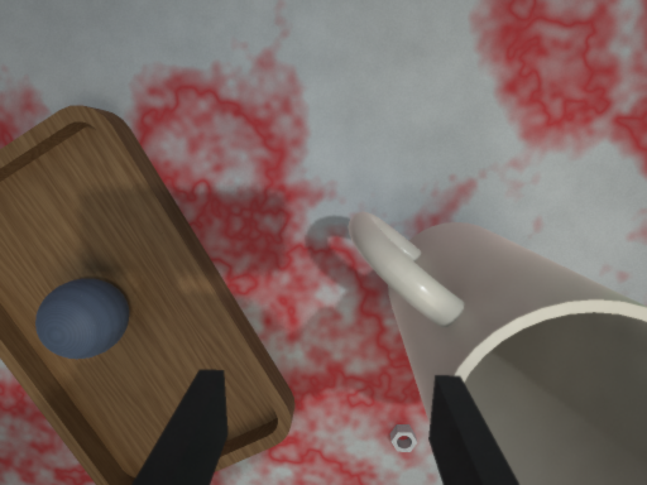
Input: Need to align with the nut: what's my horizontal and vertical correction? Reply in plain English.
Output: You point straight at the nut after moving 4.3 cm right and 10.8 cm down.
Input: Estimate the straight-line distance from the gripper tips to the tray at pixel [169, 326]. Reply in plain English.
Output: Measured at the fingertips, my distance to the tray is 14.8 cm.
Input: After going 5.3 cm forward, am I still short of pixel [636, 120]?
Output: Yes.
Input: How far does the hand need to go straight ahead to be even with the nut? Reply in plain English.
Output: Moving straight along its axis, the tool tip reaches the level of the nut after 10.3 cm.
